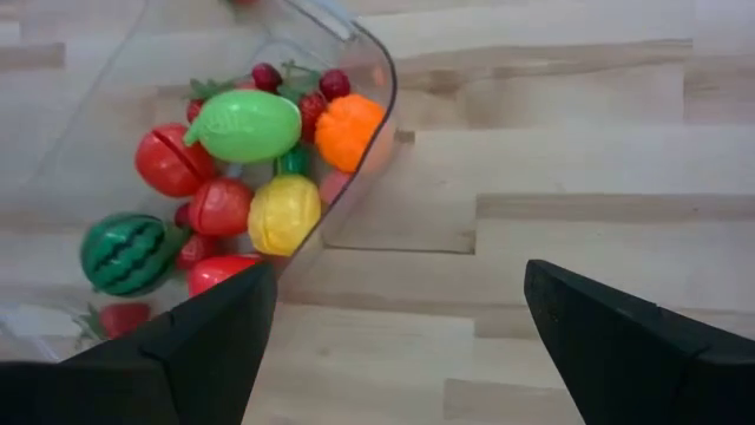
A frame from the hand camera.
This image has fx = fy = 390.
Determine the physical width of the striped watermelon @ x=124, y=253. 5.9 cm.
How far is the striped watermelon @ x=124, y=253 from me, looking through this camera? 26.0 cm.
